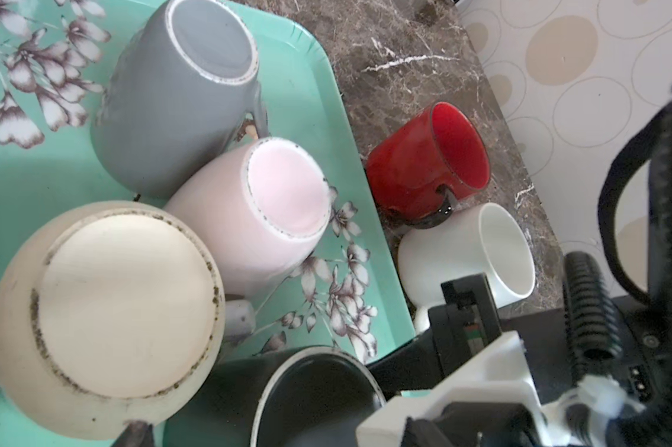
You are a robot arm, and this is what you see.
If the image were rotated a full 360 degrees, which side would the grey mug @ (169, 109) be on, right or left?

left

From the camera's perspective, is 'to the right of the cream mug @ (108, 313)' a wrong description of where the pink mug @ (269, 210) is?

no

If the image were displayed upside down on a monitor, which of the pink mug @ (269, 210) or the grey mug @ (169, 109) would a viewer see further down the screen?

the grey mug

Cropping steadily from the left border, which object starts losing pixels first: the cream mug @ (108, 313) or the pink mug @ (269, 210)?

the cream mug

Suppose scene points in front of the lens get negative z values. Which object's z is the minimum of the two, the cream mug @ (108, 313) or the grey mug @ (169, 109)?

the grey mug

